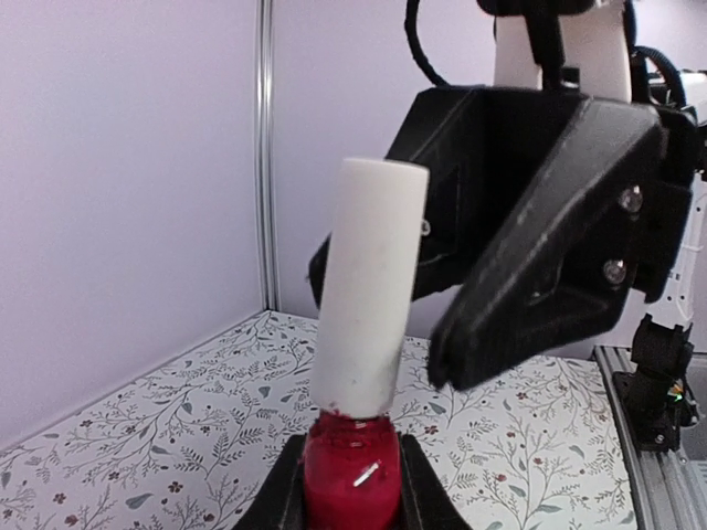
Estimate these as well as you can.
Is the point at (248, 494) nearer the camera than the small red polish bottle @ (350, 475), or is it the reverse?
The small red polish bottle @ (350, 475)
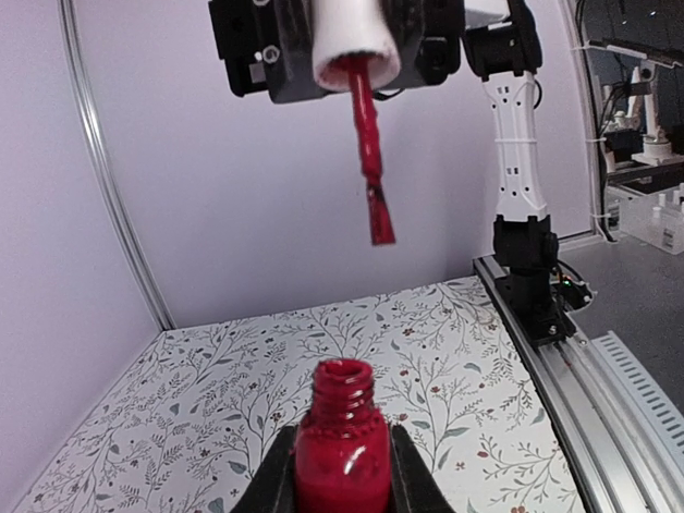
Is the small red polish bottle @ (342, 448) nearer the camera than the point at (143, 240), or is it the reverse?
The small red polish bottle @ (342, 448)
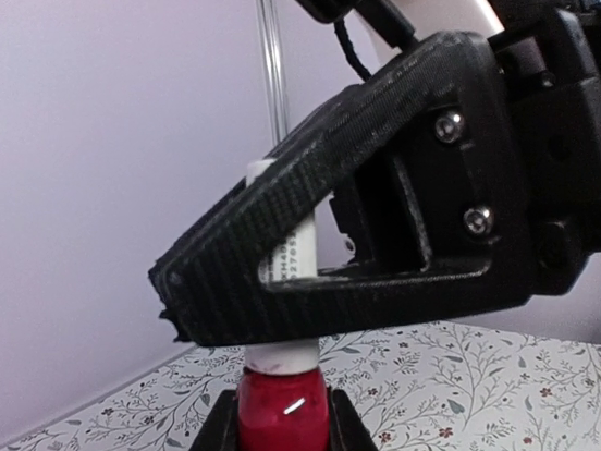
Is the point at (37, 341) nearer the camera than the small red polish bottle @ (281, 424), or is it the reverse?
The small red polish bottle @ (281, 424)
